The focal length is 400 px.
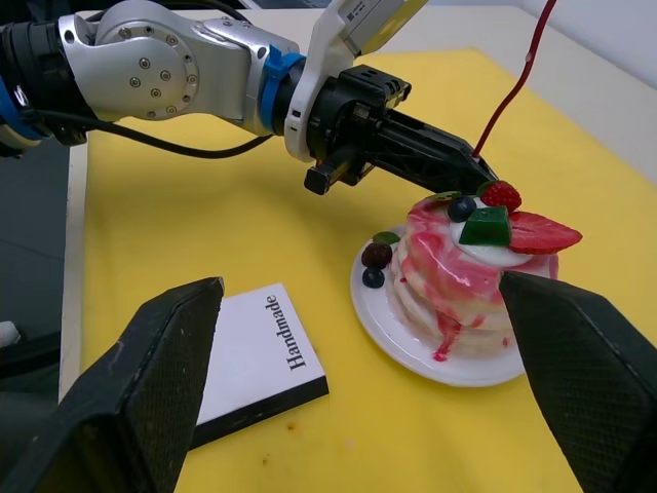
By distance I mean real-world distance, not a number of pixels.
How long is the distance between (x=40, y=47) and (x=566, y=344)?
0.874ft

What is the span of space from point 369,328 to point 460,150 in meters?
0.113

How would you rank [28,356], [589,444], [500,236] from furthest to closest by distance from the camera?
1. [28,356]
2. [500,236]
3. [589,444]

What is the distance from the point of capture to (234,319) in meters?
0.233

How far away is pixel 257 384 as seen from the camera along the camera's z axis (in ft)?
0.678

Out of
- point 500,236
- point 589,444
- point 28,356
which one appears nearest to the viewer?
point 589,444

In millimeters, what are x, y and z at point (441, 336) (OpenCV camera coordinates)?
(62, 48, 222)

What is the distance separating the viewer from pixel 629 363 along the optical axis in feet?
0.202

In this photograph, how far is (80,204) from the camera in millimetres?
283

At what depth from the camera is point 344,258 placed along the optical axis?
282 millimetres

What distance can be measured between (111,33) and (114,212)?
0.397 ft

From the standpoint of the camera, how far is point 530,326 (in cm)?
8.9

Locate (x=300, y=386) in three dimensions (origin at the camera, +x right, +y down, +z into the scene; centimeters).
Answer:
(-1.5, 7.1, 20.9)

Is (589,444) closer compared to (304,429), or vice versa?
(589,444)

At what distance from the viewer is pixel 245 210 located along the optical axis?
0.295 metres

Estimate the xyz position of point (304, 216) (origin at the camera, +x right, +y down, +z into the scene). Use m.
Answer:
(-0.019, -0.025, 0.299)

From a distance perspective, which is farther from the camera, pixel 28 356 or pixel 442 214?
pixel 28 356

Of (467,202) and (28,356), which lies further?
(28,356)

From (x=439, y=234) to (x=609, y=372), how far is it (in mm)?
147

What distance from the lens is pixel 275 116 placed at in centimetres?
23.9

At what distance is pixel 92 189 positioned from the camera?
29.3 cm

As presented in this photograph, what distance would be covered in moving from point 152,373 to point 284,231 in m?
0.226

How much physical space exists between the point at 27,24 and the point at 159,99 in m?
0.073
